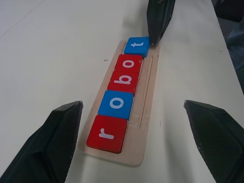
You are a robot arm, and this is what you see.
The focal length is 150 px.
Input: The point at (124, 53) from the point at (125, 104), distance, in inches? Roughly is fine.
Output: 3 in
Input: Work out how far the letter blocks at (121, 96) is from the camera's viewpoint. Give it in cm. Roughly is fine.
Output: 14 cm
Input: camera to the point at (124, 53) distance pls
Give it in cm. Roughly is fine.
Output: 18 cm
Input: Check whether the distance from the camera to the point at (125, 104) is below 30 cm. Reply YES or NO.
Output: YES
